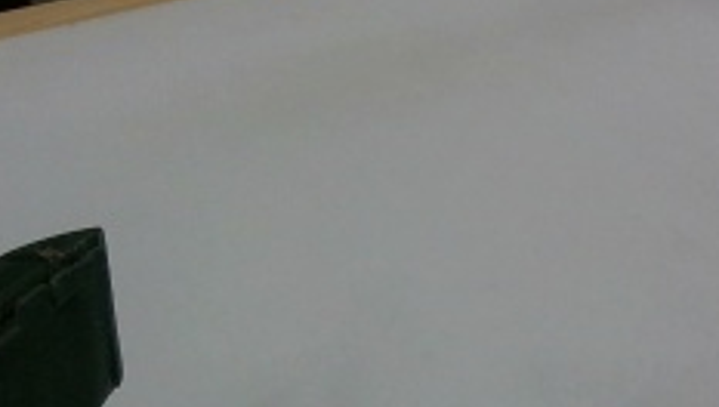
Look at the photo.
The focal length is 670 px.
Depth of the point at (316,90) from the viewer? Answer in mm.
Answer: around 314 mm
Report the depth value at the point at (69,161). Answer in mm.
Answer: around 277 mm
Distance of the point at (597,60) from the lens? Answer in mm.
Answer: around 327 mm
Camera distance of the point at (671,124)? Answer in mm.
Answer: around 281 mm
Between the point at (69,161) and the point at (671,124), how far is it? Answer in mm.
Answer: around 250 mm
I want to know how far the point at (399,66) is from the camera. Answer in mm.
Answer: around 331 mm
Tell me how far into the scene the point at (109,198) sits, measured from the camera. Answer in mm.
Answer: around 256 mm
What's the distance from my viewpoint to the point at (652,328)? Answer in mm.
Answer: around 195 mm
